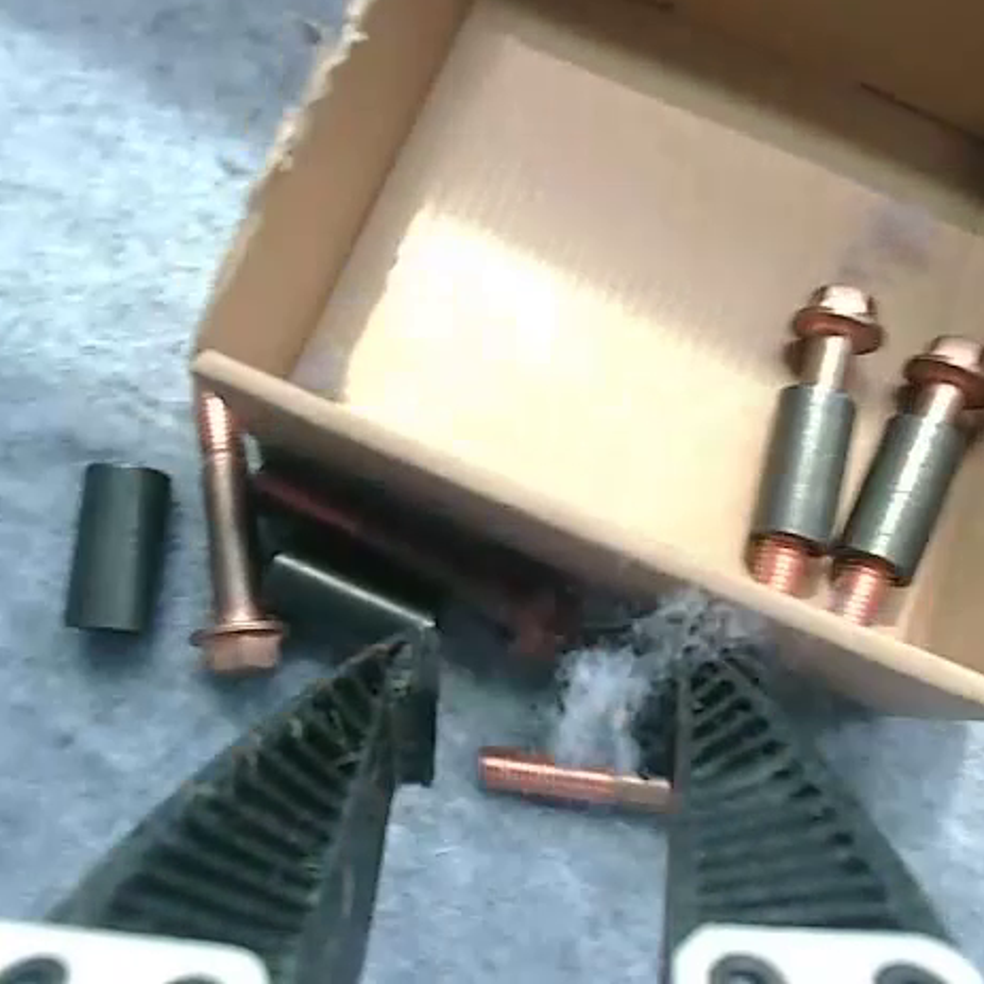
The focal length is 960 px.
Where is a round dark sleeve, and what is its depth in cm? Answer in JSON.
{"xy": [117, 545], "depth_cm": 19.3}
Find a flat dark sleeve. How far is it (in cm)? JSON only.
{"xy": [341, 598], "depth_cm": 19.4}
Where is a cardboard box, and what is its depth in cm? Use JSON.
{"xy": [530, 283], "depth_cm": 22.7}
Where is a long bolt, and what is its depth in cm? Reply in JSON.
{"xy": [226, 540], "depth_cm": 20.0}
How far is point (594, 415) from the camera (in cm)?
21.9
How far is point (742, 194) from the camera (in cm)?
23.6
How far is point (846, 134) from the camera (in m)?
0.241
